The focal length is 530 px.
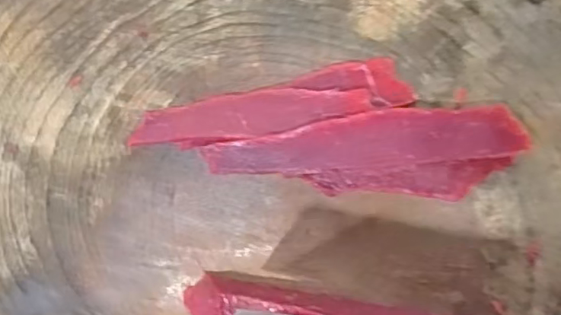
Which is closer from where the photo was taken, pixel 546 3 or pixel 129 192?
pixel 546 3

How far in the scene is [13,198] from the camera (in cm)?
27.0

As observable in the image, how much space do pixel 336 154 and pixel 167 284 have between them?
107 mm

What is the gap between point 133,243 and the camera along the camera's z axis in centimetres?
26.6

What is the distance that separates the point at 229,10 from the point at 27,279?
0.173 m

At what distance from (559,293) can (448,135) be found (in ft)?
0.286

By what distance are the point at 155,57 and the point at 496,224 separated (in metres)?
0.178

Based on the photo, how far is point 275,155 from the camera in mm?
239

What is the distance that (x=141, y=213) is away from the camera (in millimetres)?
264

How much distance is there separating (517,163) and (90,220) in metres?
0.205

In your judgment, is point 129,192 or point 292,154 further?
point 129,192

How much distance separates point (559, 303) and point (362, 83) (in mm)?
132

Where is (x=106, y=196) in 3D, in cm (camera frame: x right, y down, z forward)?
(-8.8, 2.0, 26.6)

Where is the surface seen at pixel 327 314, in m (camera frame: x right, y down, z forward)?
(0.021, 0.070, 0.241)

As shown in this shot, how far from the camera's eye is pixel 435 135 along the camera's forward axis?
23.7cm

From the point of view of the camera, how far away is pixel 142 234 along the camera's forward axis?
26.5cm

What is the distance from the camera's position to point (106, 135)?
0.866 ft

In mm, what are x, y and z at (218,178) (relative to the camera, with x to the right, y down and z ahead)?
(-30, 10, 258)

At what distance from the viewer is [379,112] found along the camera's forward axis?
23.5 cm

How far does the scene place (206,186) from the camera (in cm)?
26.0
